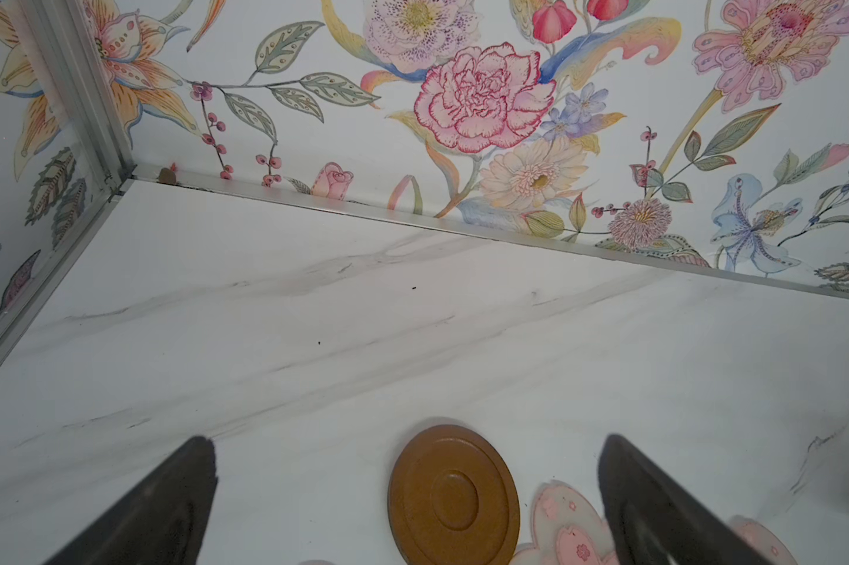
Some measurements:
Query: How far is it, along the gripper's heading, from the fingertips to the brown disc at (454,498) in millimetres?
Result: In the pointing direction, the distance still to close between the jaws and the brown disc at (454,498) is 139 millimetres.
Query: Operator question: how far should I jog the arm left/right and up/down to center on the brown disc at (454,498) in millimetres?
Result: Pointing the fingers straight at the brown disc at (454,498) calls for a shift of 42 millimetres to the right and 240 millimetres down.
